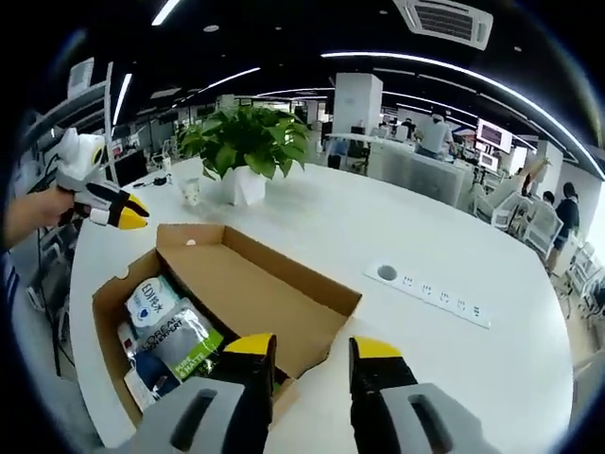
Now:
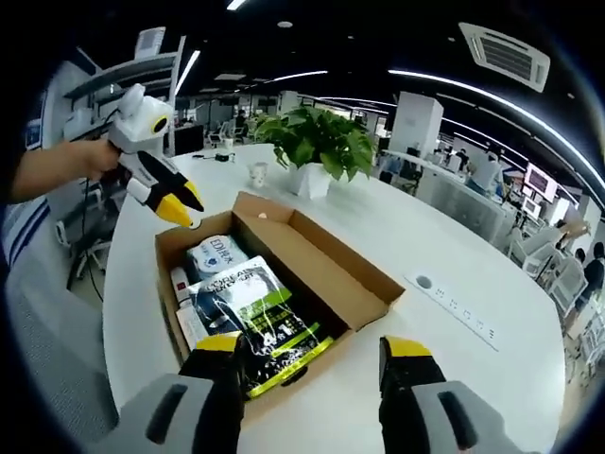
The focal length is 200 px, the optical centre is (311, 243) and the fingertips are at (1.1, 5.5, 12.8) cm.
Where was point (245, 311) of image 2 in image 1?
[181, 367]
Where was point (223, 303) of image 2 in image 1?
[159, 361]
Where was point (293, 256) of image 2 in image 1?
[228, 283]
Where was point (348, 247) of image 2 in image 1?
[289, 258]
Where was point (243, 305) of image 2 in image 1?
[178, 361]
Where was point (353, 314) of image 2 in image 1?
[294, 352]
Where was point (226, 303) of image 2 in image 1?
[162, 361]
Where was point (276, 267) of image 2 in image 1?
[203, 307]
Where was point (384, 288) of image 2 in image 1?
[337, 297]
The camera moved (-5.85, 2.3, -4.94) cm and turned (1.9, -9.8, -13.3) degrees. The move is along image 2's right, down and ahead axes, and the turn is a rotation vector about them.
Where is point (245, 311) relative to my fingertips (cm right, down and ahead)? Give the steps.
Match in image 1: (181, 367)
Lens distortion: too large to triangulate
Estimated depth ≈ 21.0 cm
Right of the camera ≈ -7.5 cm
Down from the camera ≈ 7.8 cm
Offset = (right, down, depth) - fingertips = (-7.5, 7.8, 21.0) - (1.1, 5.5, 12.8) = (-8.6, 2.3, 8.2) cm
Would the fingertips close on that exact spot? no
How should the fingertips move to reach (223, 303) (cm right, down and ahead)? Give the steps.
Match in image 1: (159, 361)
Lens distortion: too large to triangulate
Estimated depth ≈ 21.1 cm
Right of the camera ≈ -10.3 cm
Down from the camera ≈ 7.0 cm
Offset = (right, down, depth) - fingertips = (-10.3, 7.0, 21.1) - (1.1, 5.5, 12.8) = (-11.4, 1.5, 8.3) cm
Would the fingertips close on that exact spot? no
